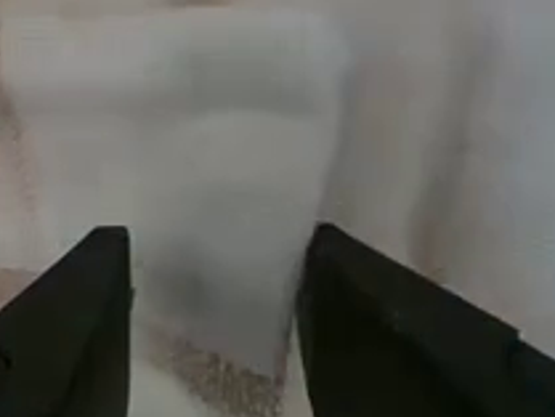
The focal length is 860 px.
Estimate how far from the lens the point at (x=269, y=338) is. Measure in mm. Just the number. 131
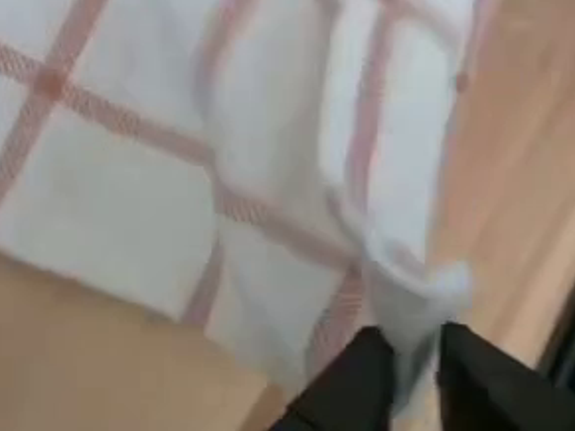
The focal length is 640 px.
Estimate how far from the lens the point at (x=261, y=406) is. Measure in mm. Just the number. 190
